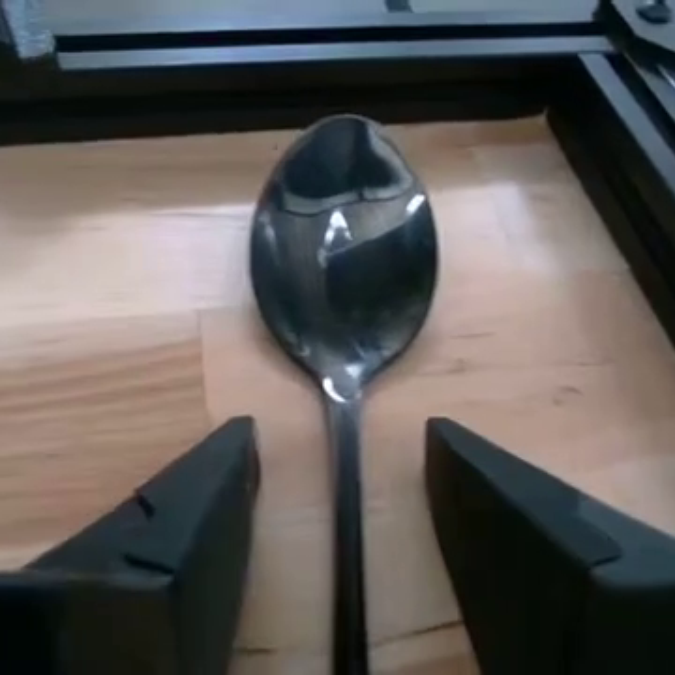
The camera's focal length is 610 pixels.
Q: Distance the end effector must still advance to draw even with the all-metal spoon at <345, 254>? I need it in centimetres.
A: Approx. 0.6 centimetres.
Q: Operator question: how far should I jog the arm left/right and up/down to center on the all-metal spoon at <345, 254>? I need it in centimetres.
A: Left by 0.1 centimetres, up by 3.3 centimetres.
